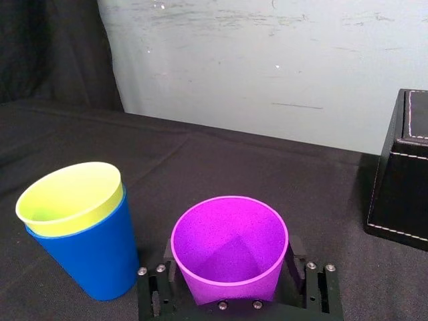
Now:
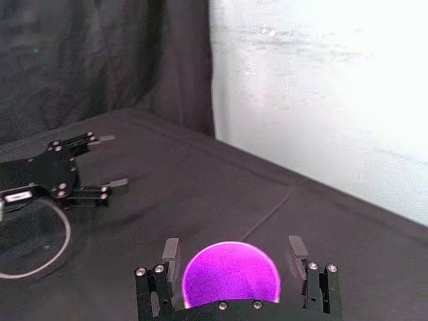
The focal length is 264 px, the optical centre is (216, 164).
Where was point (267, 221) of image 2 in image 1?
[163, 162]
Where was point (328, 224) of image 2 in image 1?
[219, 155]
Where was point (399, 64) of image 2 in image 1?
[272, 20]
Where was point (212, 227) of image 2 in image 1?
hidden
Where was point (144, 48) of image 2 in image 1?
[27, 31]
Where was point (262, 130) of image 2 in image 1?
[174, 107]
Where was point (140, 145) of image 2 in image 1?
[34, 127]
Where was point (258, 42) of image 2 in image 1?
[152, 18]
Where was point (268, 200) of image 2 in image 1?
[165, 147]
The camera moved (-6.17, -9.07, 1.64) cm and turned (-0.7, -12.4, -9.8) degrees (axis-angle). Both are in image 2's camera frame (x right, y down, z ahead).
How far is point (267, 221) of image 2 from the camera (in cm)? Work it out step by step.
Match in image 1: (163, 162)
Lens distortion: small
Without the rotation = (163, 162) rotated by (0.7, 12.4, 9.8) degrees = (222, 155)
Disparity in y = 155 - 221 = -66 px
Pixels from centre = 155 - 164 = -9 px
Depth = (focal length · move down - pixels from centre · move ahead) / disparity = (264 · (-9.07) - (-9) · 1.64) / (-66) = (-2394.48 - (-14.76)) / (-66) = -2379.72 / (-66) = 36.1 cm
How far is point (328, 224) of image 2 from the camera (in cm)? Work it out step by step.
Match in image 1: (219, 155)
Lens distortion: small
Without the rotation = (219, 155) rotated by (0.7, 12.4, 9.8) degrees = (279, 157)
Disparity in y = 157 - 224 = -67 px
Pixels from centre = 157 - 164 = -7 px
Depth = (focal length · move down - pixels from centre · move ahead) / disparity = (264 · (-9.07) - (-7) · 1.64) / (-67) = (-2394.48 - (-11.48)) / (-67) = -2383 / (-67) = 35.6 cm
